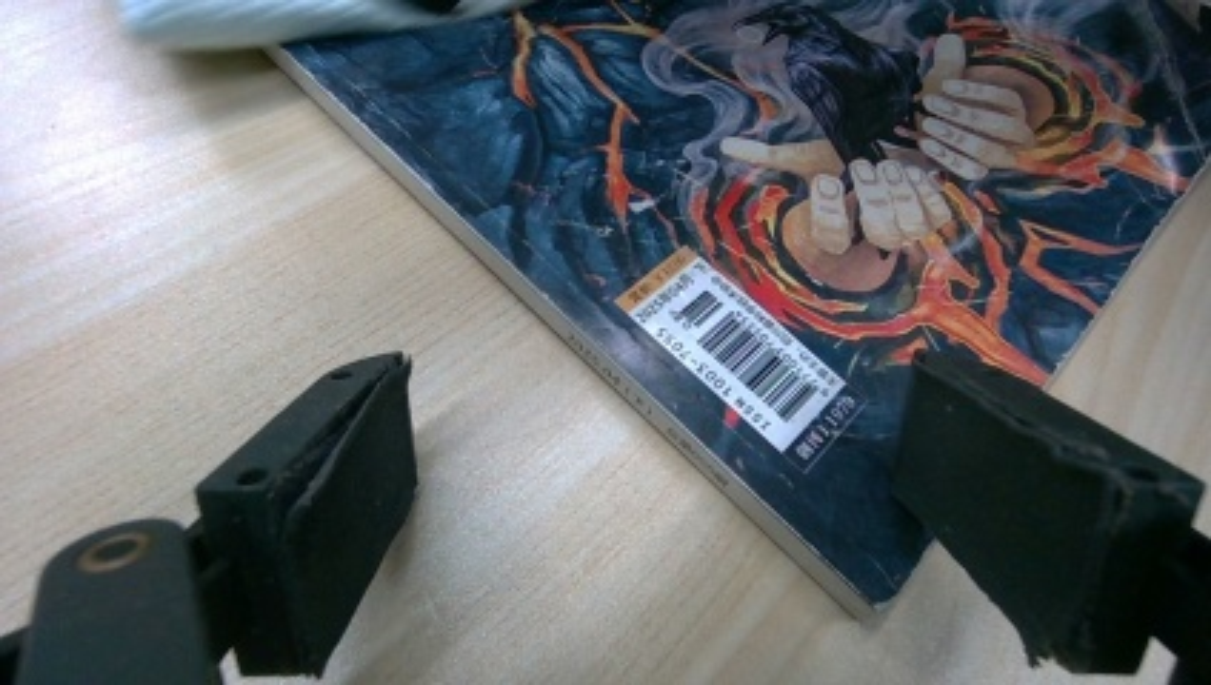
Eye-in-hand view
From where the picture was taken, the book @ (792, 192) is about 13.2 centimetres away.
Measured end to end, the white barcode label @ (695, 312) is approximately 4.0 centimetres.
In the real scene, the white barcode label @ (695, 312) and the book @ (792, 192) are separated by 3.9 centimetres, point to point.
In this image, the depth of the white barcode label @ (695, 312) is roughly 11.5 centimetres.
